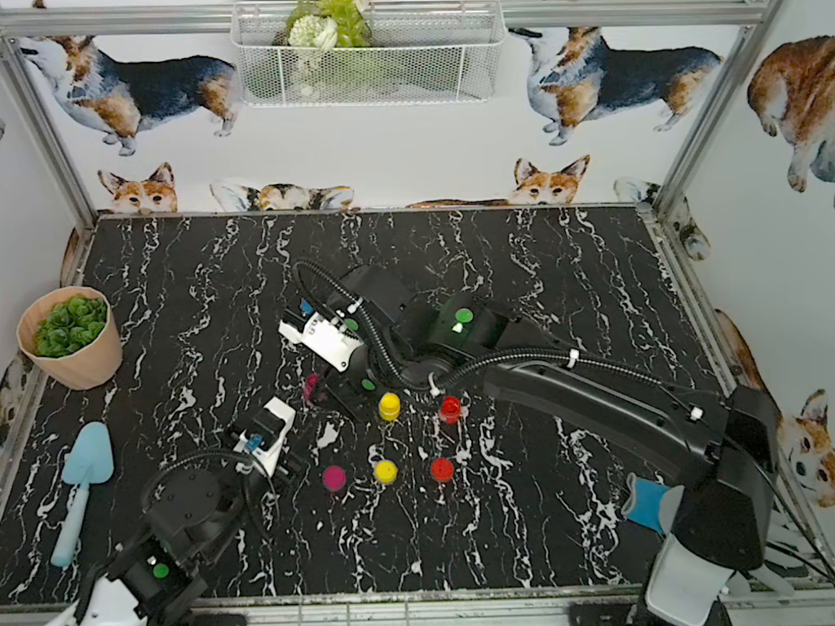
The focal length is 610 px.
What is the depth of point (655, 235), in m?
1.229
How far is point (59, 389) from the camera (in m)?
0.989
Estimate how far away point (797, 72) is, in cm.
92.4
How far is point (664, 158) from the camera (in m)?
1.195
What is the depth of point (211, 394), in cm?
97.9
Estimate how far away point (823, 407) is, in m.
0.885
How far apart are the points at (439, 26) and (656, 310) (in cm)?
62.3
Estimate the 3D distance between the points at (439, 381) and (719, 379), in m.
0.720
